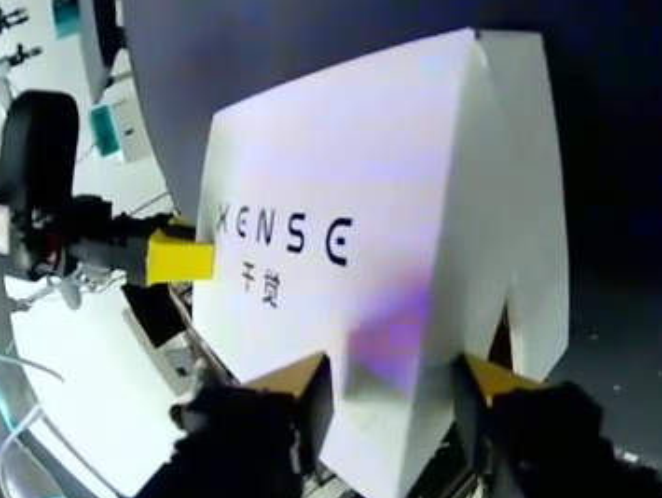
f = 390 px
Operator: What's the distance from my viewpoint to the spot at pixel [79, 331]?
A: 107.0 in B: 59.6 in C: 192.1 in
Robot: A
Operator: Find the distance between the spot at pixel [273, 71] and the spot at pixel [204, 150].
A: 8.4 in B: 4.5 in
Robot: A
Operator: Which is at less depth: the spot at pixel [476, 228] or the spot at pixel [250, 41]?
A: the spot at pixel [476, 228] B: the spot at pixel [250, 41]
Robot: A
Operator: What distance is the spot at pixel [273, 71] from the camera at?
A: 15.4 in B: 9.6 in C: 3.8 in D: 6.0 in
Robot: B
